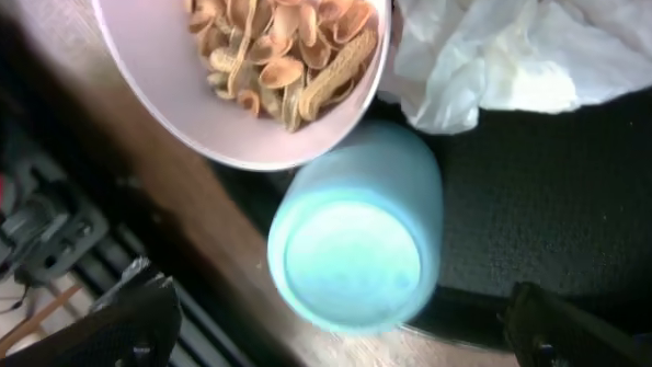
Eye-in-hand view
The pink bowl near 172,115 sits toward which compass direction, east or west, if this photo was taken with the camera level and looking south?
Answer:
East
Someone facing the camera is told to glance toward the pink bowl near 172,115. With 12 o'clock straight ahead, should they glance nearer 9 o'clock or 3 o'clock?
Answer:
3 o'clock
